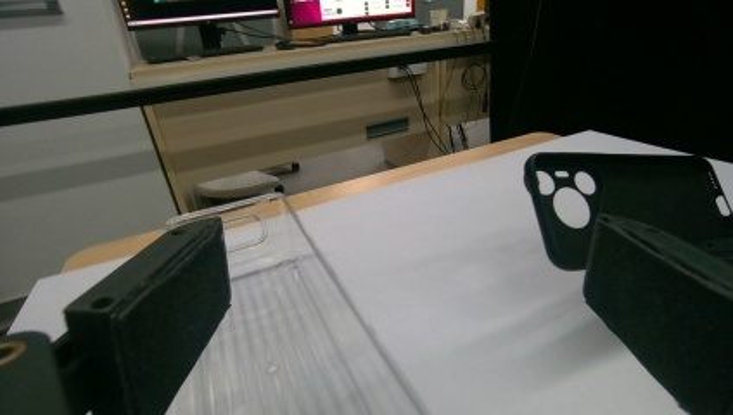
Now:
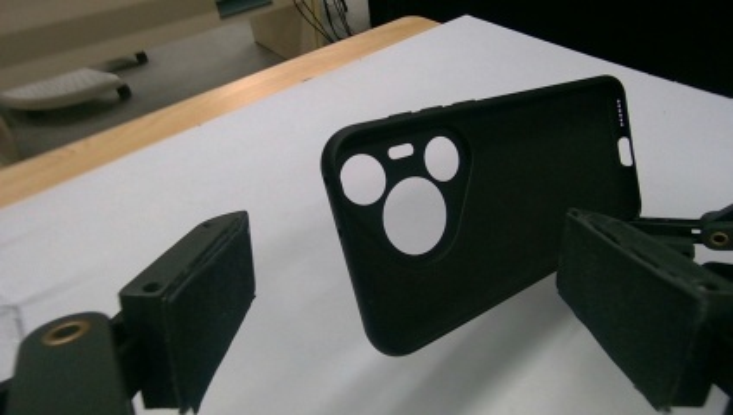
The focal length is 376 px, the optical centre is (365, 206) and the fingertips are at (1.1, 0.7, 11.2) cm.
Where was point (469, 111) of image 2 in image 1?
[601, 159]
